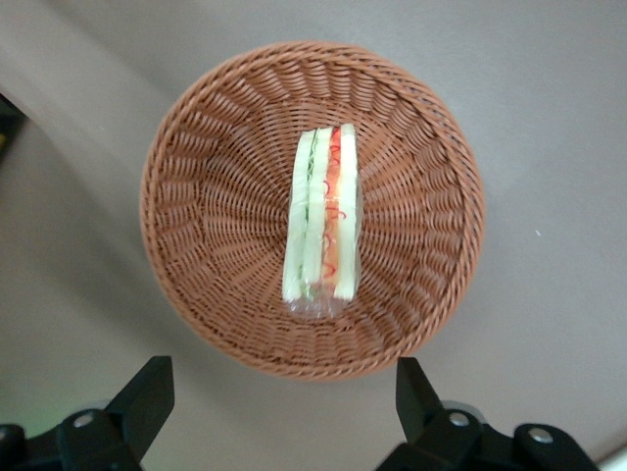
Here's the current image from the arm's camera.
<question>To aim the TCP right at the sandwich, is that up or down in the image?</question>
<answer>up</answer>
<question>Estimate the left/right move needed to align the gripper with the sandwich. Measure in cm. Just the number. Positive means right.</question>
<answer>1.8</answer>
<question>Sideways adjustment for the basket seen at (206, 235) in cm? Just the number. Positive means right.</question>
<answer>-9.7</answer>
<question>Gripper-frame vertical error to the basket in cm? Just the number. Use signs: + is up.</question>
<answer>2.0</answer>
